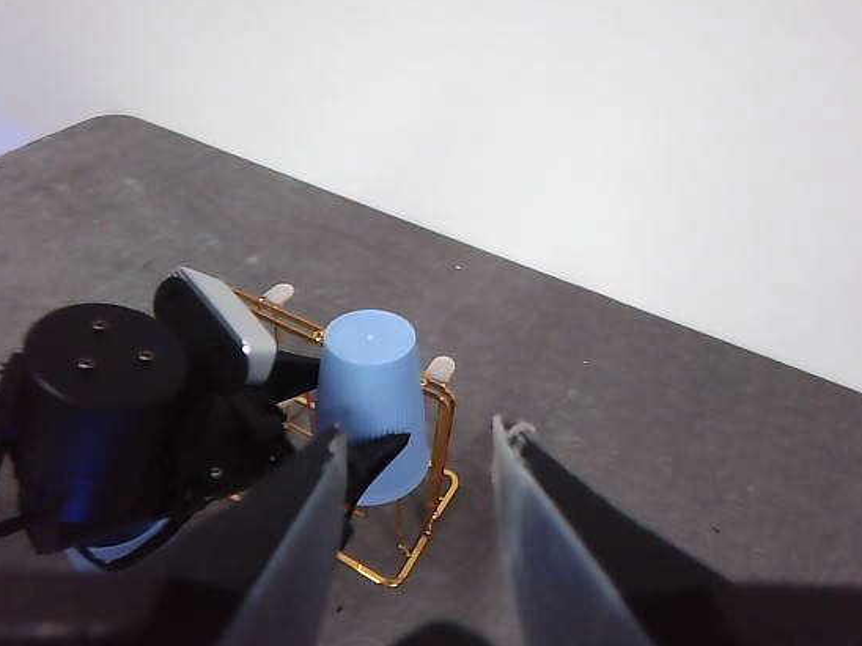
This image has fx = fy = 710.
Operator: Do you need to move left to be aligned with the held cup @ (375, 404)?
A. No
B. Yes
Robot: B
Operator: Current distance from fingertips to the rack @ (441, 442)?
A. 225.0 cm
B. 74.2 cm
C. 42.6 cm
D. 129.2 cm
Robot: C
Operator: What's the range from the camera to the held cup @ (375, 404)?
A. 10.3 cm
B. 58.7 cm
C. 32.8 cm
D. 18.4 cm
Robot: C
